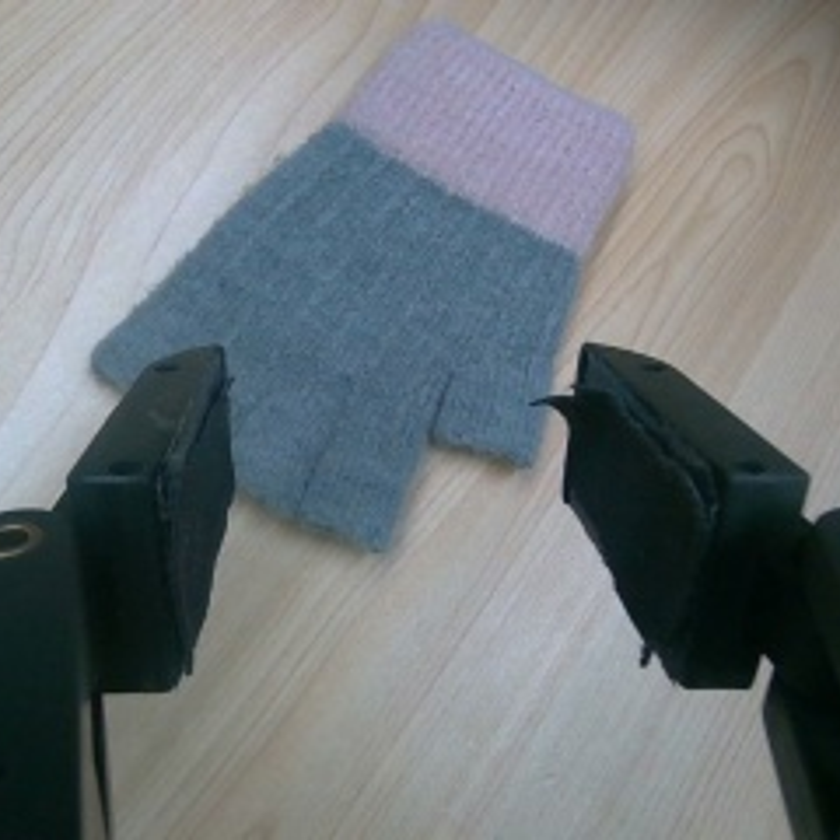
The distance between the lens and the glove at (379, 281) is 21.4 cm.
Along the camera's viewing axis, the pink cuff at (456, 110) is 23.8 cm out.
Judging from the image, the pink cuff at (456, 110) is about 8.6 cm long.
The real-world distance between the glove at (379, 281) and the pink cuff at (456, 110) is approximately 6.9 cm.
